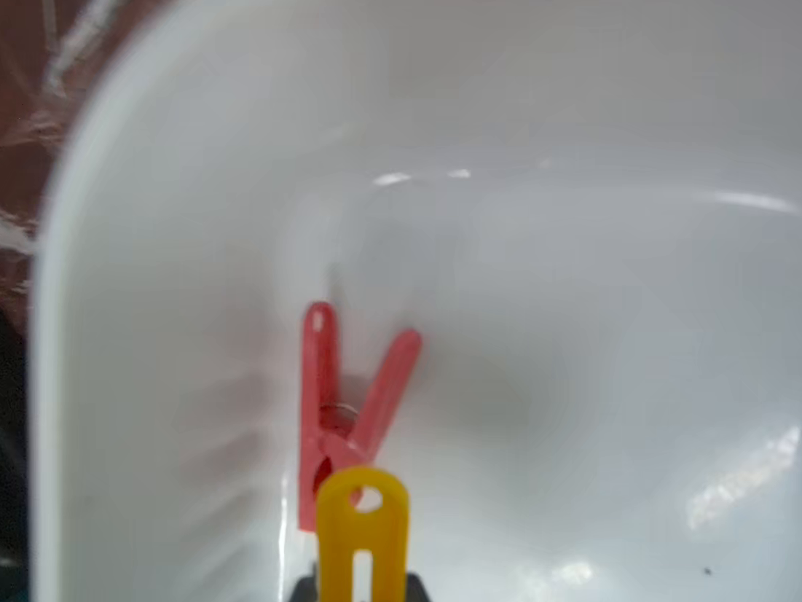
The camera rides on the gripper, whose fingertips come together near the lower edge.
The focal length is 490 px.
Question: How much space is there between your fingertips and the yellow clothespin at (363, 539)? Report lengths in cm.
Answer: 2.4 cm

